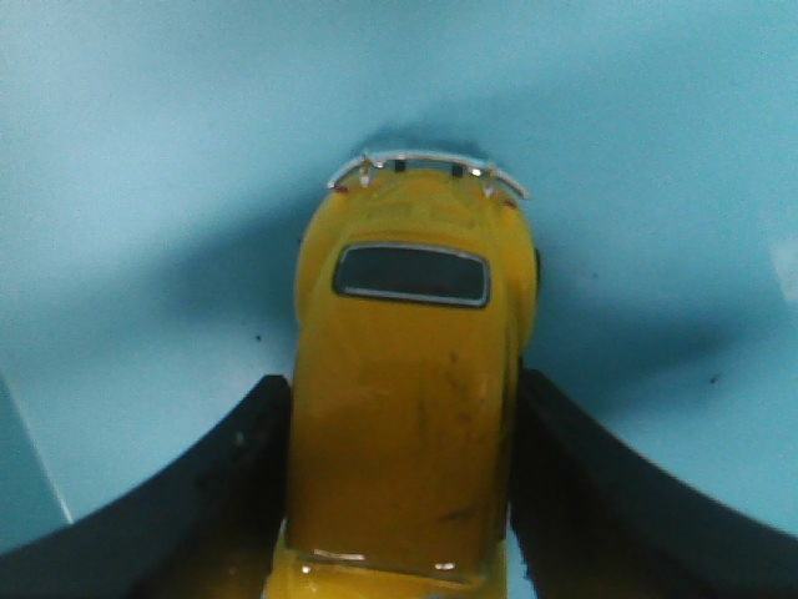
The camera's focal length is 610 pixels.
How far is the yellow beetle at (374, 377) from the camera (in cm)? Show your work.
Physical size ≈ 3.6 cm
Endpoints: (296, 370), (515, 390)
Size in pixels = √((515 - 296)² + (390 - 370)²) = 220 px
Depth = focal length × physical size / size in pixels = 610 × 3.6 / 220 = 10.0 cm
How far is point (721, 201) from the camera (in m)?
0.129
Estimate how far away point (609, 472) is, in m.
0.077
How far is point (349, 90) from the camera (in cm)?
13.0
